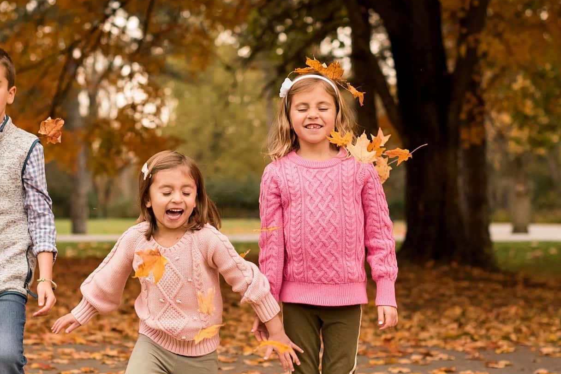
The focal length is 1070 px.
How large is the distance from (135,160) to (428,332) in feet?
21.1

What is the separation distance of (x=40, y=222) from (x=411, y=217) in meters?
12.0

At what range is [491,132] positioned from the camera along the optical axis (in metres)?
45.3

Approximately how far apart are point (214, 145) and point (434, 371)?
44.8 meters

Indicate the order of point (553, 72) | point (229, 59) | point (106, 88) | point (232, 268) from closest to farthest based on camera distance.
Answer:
point (232, 268) → point (553, 72) → point (106, 88) → point (229, 59)

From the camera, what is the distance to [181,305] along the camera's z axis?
13.5ft

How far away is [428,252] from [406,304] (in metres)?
3.39

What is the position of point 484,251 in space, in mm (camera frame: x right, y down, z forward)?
(3020, 946, 16407)

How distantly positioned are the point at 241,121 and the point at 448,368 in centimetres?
4489

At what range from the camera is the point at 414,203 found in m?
15.8

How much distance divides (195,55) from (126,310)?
5.43 meters

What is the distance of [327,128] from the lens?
13.5 ft

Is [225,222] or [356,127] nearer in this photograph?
[356,127]

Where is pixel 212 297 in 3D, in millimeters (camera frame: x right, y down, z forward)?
(-255, 414, 4035)

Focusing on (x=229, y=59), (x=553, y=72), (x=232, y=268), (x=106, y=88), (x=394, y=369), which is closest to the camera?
(x=232, y=268)

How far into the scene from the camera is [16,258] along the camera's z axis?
13.9ft

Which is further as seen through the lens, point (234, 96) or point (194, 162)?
point (234, 96)

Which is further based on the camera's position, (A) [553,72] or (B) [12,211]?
(A) [553,72]

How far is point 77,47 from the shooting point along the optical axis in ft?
47.2

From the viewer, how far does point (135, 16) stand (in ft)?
59.2

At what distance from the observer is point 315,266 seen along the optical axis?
4.09m

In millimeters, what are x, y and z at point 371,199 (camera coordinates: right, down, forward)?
(343, 46, 4146)

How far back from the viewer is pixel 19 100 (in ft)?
53.6
